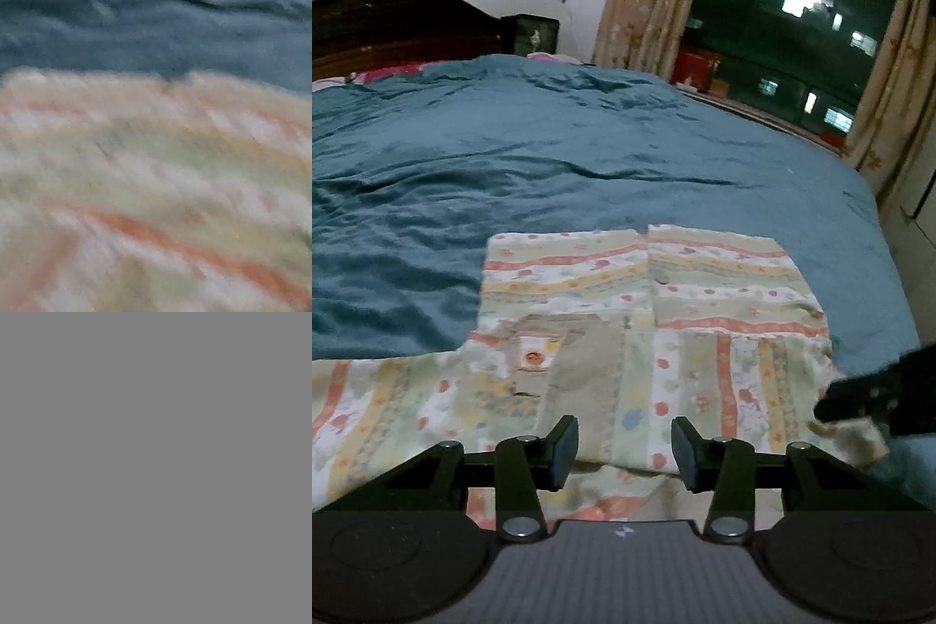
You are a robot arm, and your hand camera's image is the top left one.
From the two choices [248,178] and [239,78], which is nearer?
[248,178]

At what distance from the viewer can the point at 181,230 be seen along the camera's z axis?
0.23 meters

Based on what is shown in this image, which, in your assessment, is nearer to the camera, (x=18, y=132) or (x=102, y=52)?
(x=18, y=132)

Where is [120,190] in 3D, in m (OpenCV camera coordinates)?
(-0.020, 0.020, 0.254)

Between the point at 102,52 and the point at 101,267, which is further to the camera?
the point at 102,52

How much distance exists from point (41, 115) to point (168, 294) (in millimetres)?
213

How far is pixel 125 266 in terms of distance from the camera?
0.682ft

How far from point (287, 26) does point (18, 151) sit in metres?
0.30

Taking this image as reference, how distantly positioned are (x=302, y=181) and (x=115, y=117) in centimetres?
14.0

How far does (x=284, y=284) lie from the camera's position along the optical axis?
0.643ft

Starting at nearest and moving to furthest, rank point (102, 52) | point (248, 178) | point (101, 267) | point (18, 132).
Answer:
1. point (101, 267)
2. point (248, 178)
3. point (18, 132)
4. point (102, 52)

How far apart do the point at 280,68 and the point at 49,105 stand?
198 millimetres

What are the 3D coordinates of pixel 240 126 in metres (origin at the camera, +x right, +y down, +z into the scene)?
(0.055, -0.021, 0.289)

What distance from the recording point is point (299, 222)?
0.718ft

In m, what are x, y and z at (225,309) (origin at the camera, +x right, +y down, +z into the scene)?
(0.032, 0.067, 0.187)

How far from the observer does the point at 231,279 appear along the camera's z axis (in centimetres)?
19.9

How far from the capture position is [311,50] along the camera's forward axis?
1.306ft

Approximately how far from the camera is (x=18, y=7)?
557 millimetres

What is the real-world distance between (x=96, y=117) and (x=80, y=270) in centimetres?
14.8

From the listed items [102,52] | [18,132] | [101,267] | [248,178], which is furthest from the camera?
[102,52]

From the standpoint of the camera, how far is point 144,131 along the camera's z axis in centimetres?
29.7

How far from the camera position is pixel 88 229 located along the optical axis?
0.741ft

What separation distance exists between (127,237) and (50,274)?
43 millimetres
